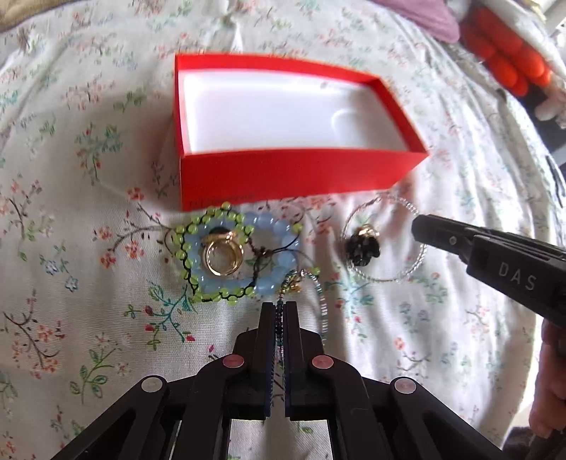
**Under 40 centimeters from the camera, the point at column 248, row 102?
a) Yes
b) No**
a

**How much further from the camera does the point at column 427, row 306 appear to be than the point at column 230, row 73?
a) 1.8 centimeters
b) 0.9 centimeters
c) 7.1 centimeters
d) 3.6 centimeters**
d

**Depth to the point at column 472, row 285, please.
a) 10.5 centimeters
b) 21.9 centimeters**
b

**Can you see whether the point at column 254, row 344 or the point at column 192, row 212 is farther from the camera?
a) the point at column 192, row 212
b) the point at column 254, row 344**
a

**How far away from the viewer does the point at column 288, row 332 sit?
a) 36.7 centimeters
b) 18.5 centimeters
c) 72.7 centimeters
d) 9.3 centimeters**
d

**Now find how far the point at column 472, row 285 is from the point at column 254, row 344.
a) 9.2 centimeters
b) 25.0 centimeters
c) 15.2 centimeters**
b

